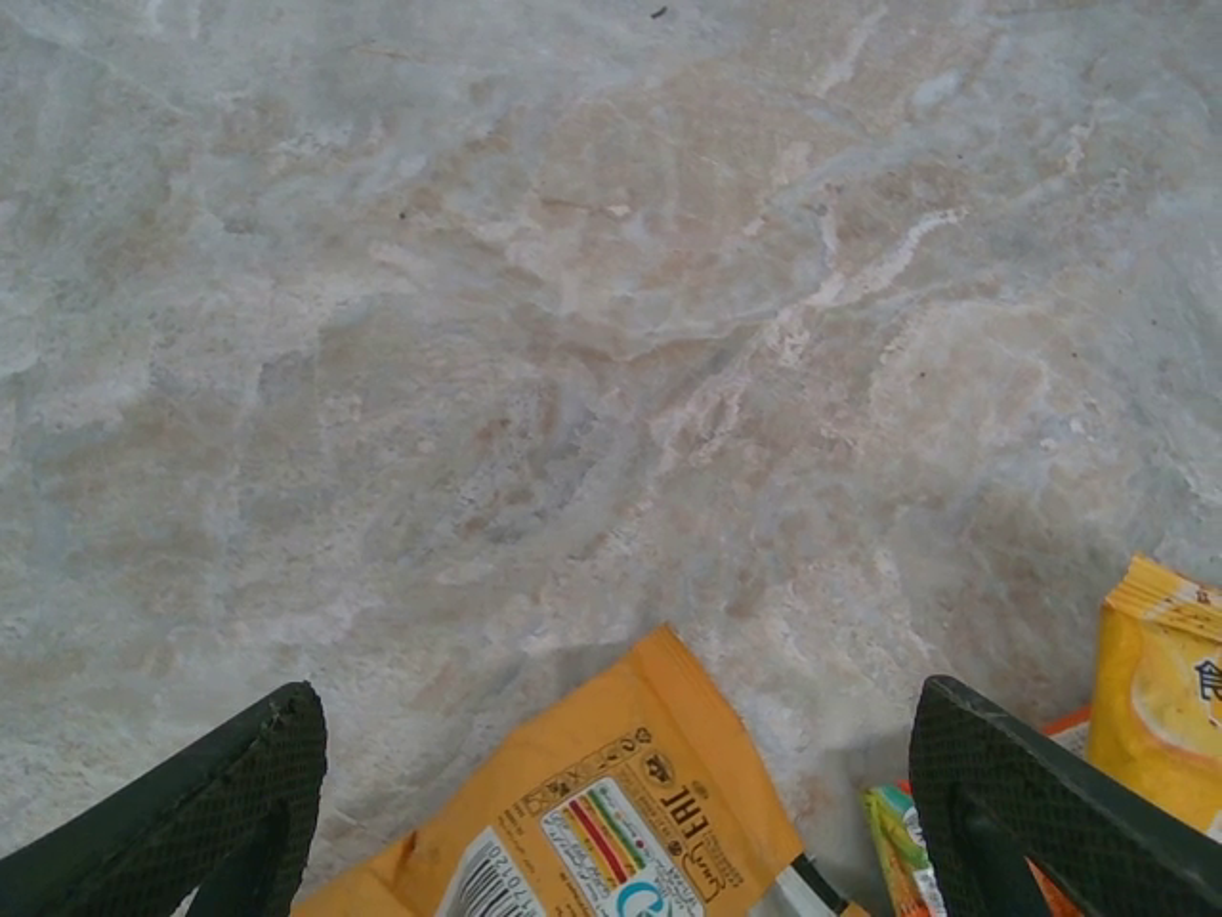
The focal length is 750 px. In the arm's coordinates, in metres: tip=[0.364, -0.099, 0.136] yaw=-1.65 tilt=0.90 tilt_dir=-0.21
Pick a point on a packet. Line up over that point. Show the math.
Packet: at (1156, 726)
Going straight down, the gripper lands at: (556, 751)
Offset right in the picture ≈ 0.141 m
Offset up in the picture ≈ 0.003 m
Picture right, in the arm's axes = (cos(yaw), sin(yaw)) = (cos(-1.65), sin(-1.65)) = (-0.079, -0.997)
Picture up, in the arm's axes = (-sin(yaw), cos(yaw)) = (0.997, -0.079)
Move = offset right × picture right + offset up × picture up = 0.141 × (-0.079, -0.997) + 0.003 × (0.997, -0.079) = (-0.008, -0.141) m
Goal = tip + move = (0.364, -0.099) + (-0.008, -0.141) = (0.356, -0.240) m
Distance to move = √((-0.008)² + (-0.141)²) = 0.141 m
Lined up before the move (within 0.02 m)? 0.141 ≥ 0.02, so no
